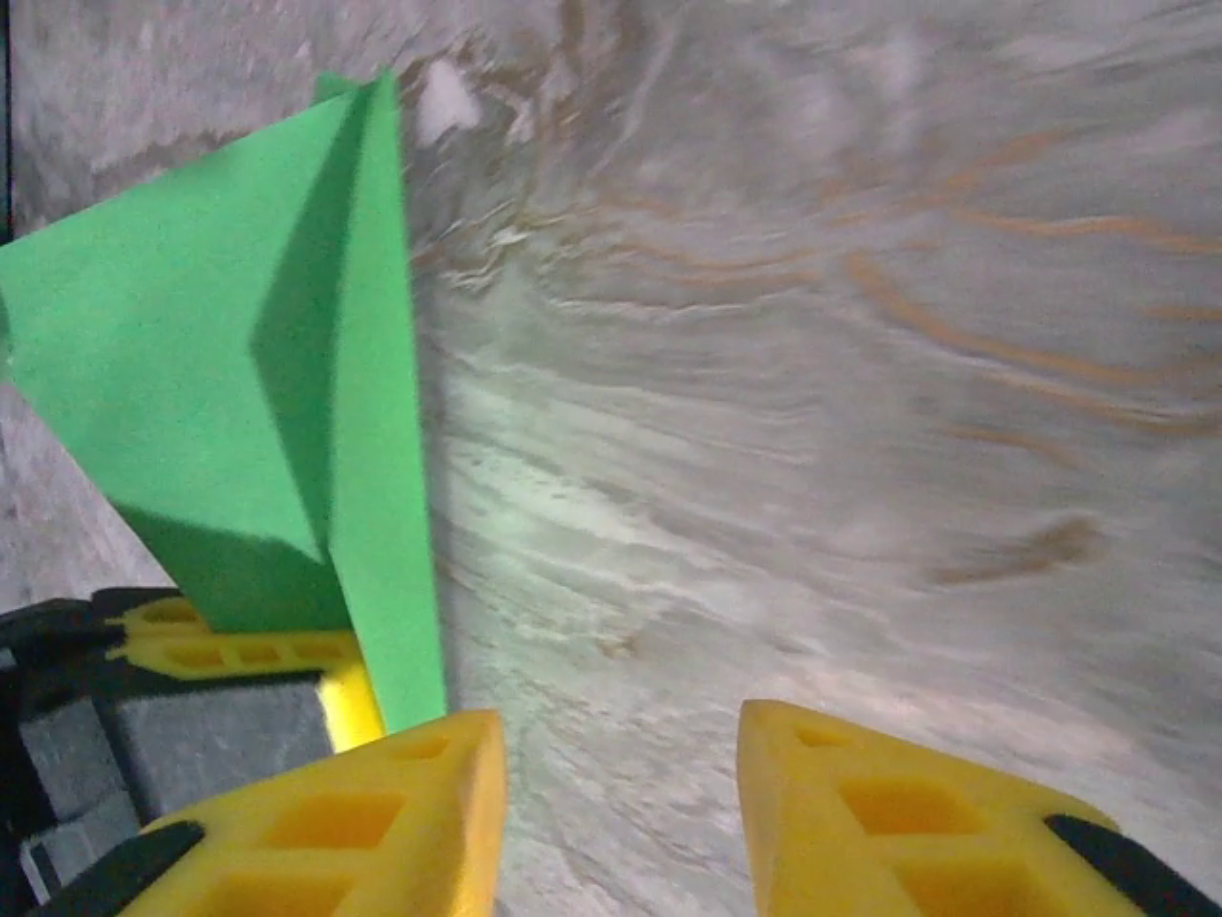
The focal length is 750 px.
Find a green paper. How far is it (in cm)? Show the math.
Position in the image: (201, 421)
Edge pixels: (53, 429), (415, 400)
Size in pixels = sqrt((415 - 53)^2 + (429 - 400)^2) = 363 px
Real size: about 7.4 cm
Depth = focal length * real size / size in pixels = 750 * 7.4 / 363 = 15.3 cm
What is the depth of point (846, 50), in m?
0.110
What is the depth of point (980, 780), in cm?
7.0
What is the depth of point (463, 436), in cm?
18.2
